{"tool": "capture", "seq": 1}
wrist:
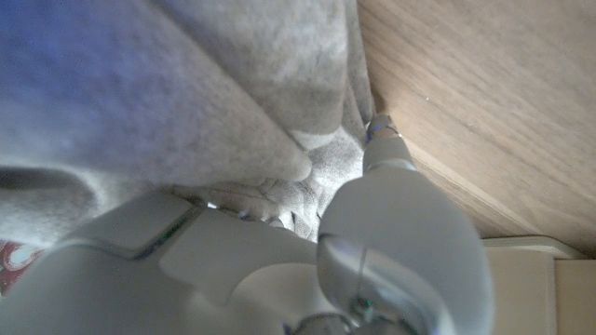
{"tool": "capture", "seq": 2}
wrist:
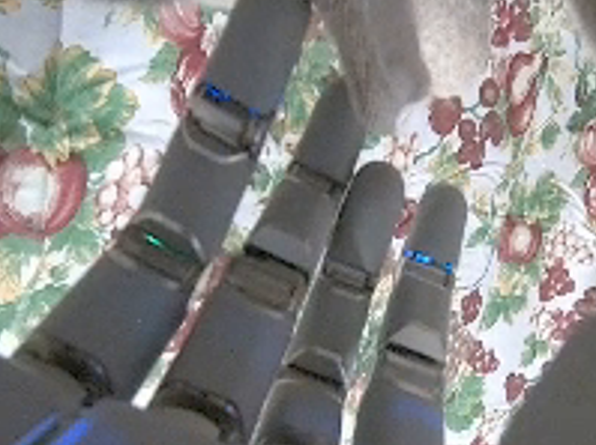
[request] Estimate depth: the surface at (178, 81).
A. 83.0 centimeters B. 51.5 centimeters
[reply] B
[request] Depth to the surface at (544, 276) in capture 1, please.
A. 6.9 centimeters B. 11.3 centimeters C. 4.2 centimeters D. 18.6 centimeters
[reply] D
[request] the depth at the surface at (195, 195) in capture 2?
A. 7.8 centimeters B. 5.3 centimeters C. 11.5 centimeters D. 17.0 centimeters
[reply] C
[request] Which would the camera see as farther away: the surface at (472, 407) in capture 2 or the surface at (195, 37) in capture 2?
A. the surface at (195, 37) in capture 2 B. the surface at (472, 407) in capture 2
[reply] B
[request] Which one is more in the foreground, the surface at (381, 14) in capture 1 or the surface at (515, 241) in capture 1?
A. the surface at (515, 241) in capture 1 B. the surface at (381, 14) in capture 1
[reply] B
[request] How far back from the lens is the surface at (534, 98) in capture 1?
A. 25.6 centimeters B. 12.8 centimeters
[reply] B
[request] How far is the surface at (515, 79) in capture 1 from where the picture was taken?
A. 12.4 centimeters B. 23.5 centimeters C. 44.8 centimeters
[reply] A
